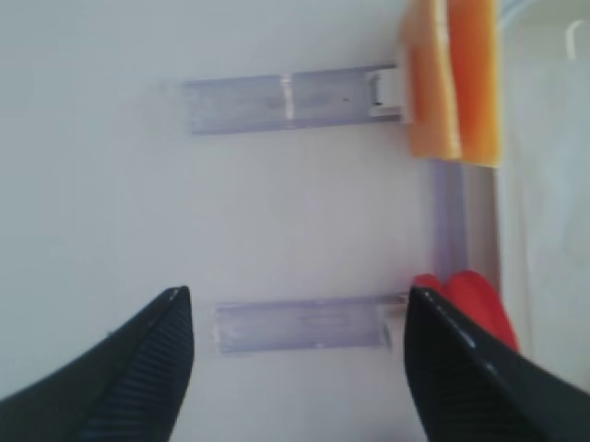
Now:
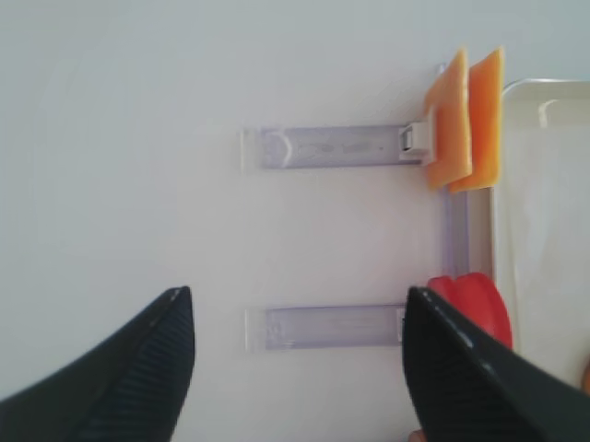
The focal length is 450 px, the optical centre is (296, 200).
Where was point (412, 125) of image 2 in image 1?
[381, 73]
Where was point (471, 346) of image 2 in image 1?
on the gripper
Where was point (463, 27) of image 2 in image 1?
out of view
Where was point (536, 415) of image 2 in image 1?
on the gripper
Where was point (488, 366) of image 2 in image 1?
on the gripper
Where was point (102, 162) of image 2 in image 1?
out of view
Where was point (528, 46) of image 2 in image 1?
out of view
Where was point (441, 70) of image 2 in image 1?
out of view
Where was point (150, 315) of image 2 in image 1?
on the gripper
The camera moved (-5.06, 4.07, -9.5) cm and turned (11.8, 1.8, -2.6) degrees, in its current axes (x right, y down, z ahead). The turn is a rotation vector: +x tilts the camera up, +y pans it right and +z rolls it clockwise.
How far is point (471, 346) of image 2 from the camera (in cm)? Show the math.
In image 1: it moves with the camera, so can't triangulate
Depth ≈ 8.6 cm
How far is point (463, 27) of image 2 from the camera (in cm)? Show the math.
In image 1: out of view, so can't triangulate
Depth ≈ 39.6 cm
